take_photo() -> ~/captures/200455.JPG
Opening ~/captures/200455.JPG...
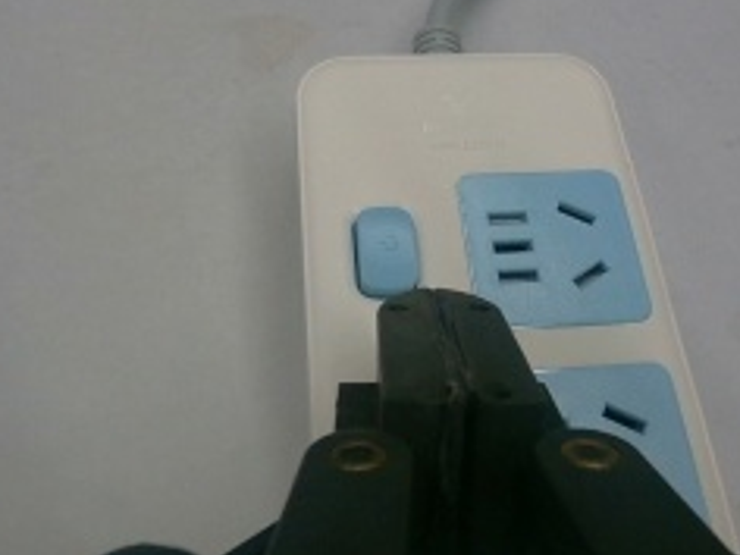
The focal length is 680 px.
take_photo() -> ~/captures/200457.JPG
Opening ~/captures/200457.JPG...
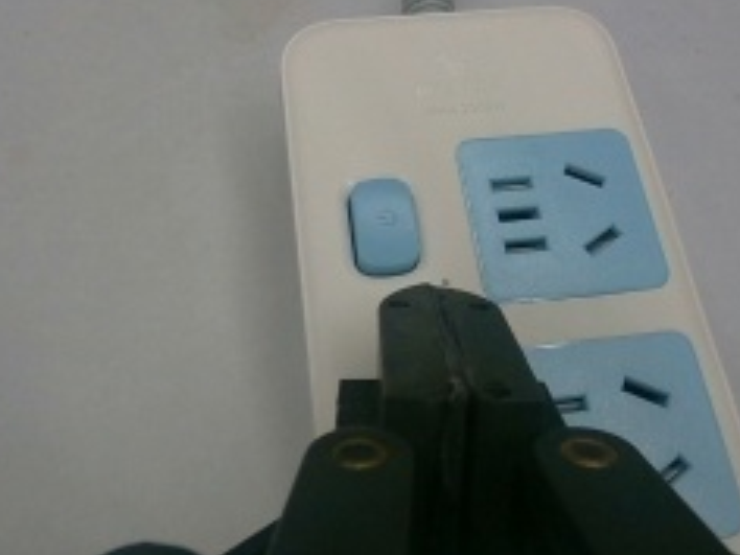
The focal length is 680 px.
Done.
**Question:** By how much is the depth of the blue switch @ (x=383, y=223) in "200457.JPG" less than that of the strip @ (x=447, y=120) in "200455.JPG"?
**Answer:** 2.3 centimeters

